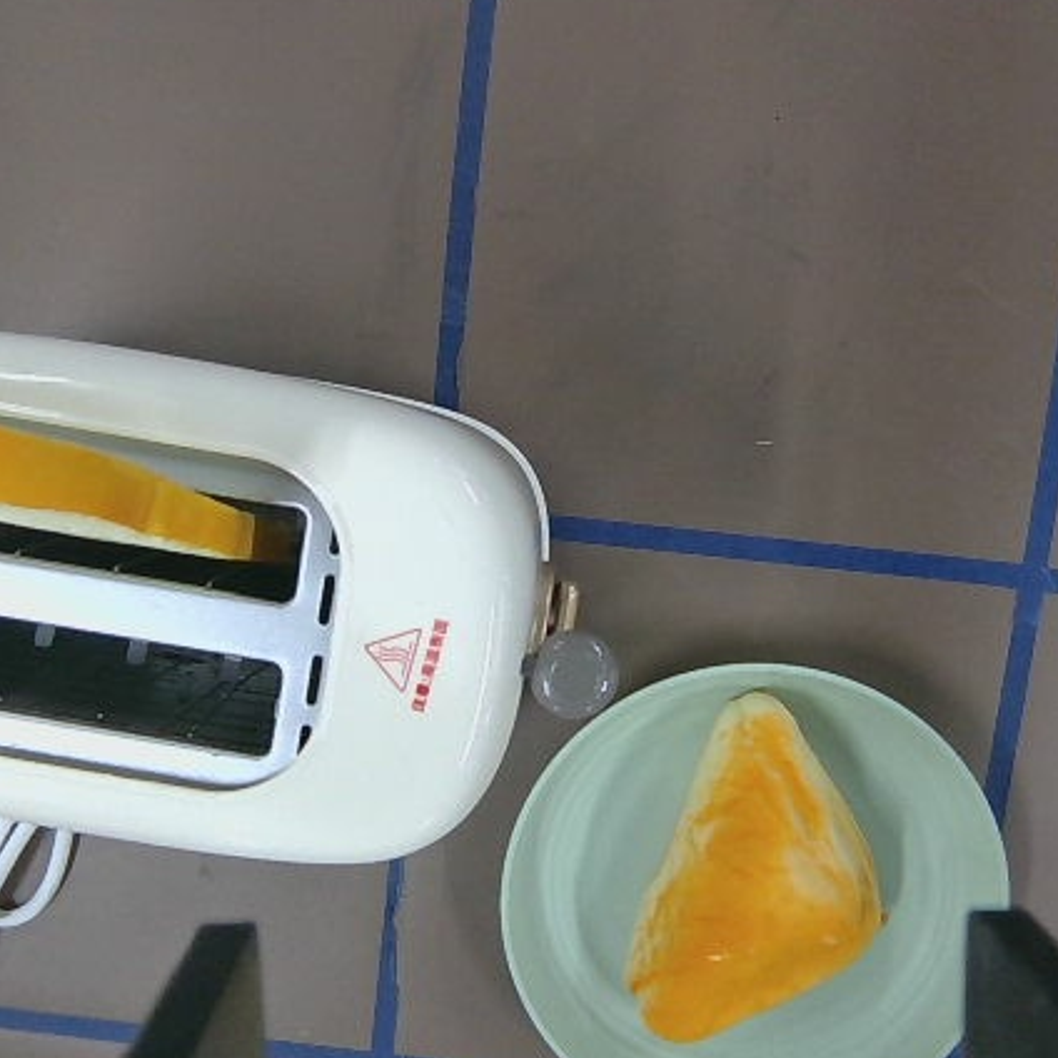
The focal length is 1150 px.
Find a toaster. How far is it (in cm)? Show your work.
Location: (305, 707)
Edge pixels: (93, 831), (177, 357)
Size in pixels = sqrt((177 - 93)**2 + (831 - 357)**2) = 481 px
Real size ~ 12.9 cm
Distance = focal length * real size / size in pixels = 1150 * 12.9 / 481 = 30.8 cm
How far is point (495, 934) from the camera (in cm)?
48.6
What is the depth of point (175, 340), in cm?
45.8
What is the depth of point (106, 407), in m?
0.298
